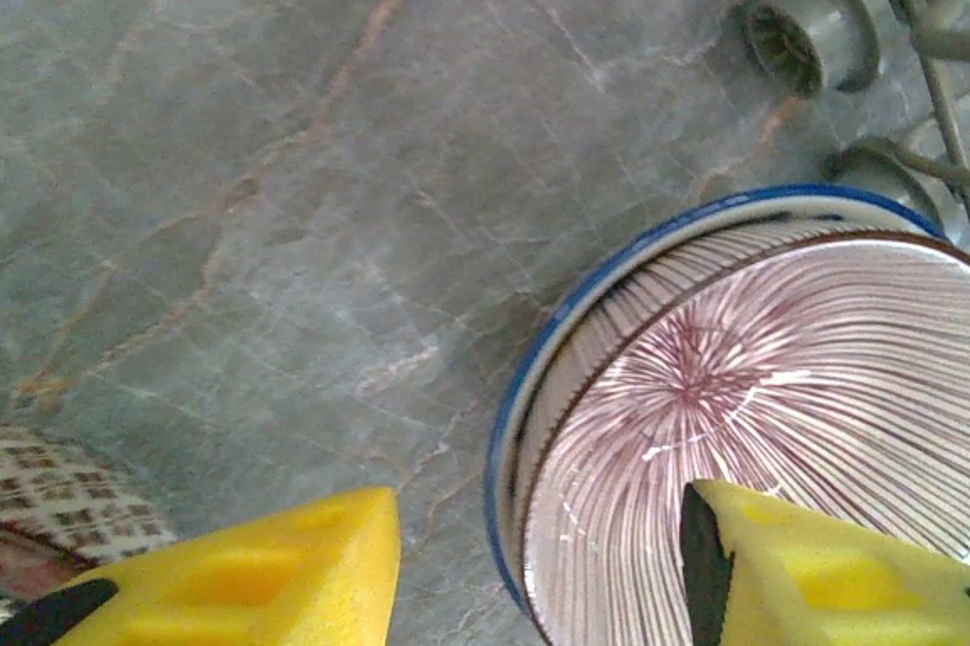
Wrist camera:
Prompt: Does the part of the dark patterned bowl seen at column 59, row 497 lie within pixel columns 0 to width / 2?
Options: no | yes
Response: yes

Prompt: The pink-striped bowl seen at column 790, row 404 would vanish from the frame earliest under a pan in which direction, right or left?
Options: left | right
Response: left

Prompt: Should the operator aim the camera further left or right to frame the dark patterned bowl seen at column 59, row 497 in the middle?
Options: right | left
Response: left

